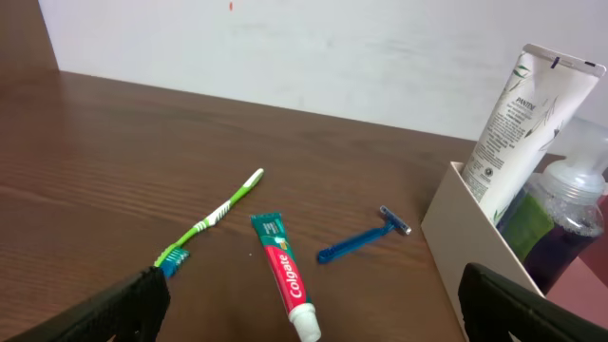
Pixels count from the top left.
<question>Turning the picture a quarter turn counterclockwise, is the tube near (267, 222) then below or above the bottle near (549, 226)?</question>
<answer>below</answer>
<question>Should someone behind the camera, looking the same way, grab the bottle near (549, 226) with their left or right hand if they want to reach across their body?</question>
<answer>left</answer>
